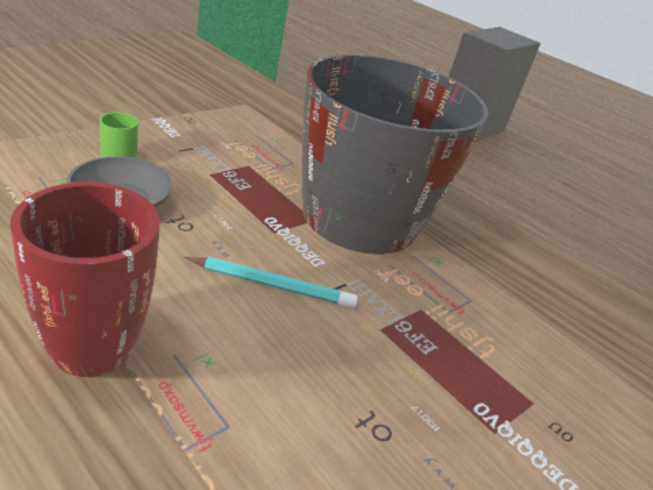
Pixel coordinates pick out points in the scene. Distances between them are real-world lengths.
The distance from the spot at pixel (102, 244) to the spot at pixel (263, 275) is 13.3 centimeters.
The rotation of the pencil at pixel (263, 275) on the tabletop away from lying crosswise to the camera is 8°.
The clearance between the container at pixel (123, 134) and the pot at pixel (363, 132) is 15.8 centimeters.
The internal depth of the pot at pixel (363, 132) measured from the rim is 13.2 centimeters.
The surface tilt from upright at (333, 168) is 9°.
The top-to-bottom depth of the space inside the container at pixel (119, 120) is 3.9 centimeters.
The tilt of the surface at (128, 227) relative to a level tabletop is 88°.
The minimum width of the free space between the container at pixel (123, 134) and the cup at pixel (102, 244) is 19.0 centimeters.
